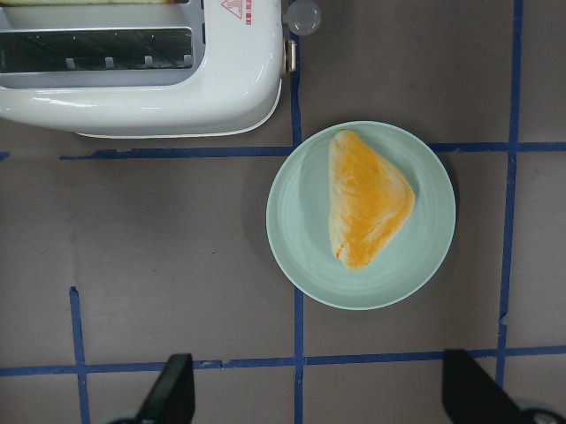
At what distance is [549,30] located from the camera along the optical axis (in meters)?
0.436

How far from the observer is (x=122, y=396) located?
46.3cm

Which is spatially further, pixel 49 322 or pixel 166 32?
pixel 49 322

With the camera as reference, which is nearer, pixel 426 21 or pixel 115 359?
pixel 426 21

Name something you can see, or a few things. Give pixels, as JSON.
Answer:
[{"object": "clear knob", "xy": [304, 15]}]

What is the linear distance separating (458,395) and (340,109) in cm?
34.6

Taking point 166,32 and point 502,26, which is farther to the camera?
point 502,26

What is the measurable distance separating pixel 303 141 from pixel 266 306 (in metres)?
0.188

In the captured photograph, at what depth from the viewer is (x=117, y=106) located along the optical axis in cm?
27.4

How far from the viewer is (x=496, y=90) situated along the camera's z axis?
441mm

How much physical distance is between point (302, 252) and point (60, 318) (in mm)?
275

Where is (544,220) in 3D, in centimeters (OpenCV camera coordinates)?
(29.0, 1.3, 46.2)

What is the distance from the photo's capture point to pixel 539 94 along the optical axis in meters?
0.444

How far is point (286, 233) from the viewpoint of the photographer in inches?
17.29

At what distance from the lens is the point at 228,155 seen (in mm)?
436

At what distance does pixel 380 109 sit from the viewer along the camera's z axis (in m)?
0.437

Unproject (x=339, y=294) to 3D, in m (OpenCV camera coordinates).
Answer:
(0.056, 0.094, 0.448)

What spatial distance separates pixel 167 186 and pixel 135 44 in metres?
0.172
